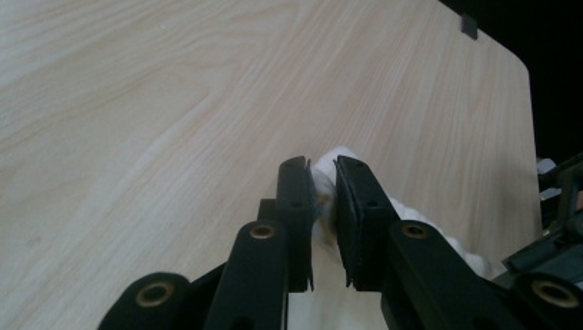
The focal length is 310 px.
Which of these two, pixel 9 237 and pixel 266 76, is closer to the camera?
pixel 9 237

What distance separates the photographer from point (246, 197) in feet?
0.478

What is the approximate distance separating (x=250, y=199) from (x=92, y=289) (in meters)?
0.069

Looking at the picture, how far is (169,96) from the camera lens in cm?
15.8

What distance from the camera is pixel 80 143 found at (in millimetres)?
130

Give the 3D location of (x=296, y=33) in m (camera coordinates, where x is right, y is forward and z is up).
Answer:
(0.004, 0.225, 0.096)

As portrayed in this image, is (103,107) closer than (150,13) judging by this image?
Yes

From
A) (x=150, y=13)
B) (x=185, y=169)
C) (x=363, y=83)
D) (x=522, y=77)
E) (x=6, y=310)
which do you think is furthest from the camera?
(x=522, y=77)

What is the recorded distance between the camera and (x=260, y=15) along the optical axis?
220 millimetres

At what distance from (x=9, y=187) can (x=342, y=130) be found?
0.521 ft

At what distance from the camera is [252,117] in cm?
17.1

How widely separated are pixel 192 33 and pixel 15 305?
15.4 centimetres

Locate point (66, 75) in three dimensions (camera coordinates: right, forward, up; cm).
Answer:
(-10.4, 14.2, 4.2)

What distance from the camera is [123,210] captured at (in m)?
0.123

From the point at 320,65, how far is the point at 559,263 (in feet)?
0.551

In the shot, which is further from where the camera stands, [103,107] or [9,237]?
[103,107]

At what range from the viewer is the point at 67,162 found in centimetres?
12.4

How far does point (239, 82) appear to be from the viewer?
0.180 metres

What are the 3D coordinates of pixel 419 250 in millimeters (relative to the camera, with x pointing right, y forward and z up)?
(26, 63, -17)

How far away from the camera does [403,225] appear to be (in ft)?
0.235

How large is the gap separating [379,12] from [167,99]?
22.8cm

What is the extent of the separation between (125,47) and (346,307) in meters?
0.170

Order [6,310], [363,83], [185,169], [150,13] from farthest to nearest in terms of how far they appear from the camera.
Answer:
1. [363,83]
2. [150,13]
3. [185,169]
4. [6,310]
